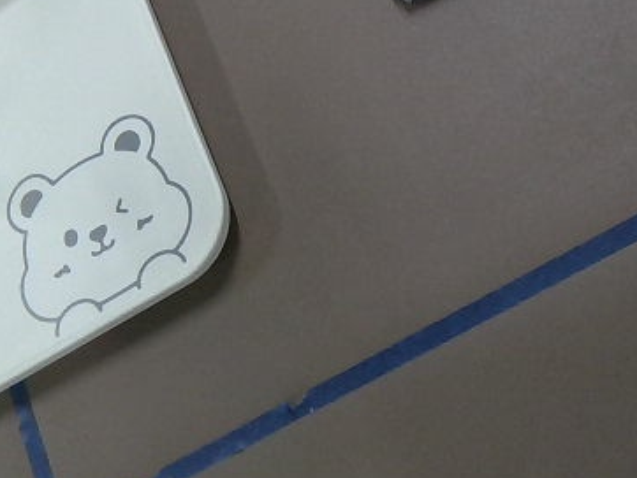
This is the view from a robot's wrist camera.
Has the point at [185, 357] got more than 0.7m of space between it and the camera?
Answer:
No.
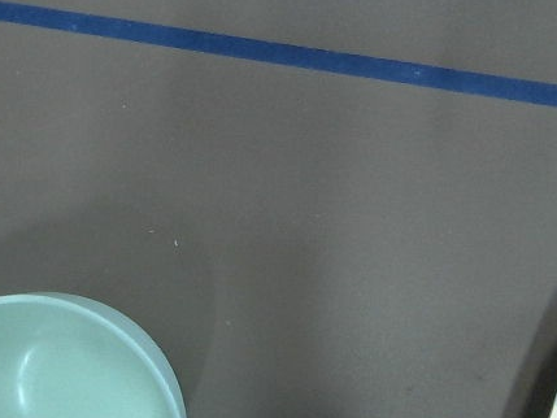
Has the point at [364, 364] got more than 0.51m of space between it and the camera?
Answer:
No.
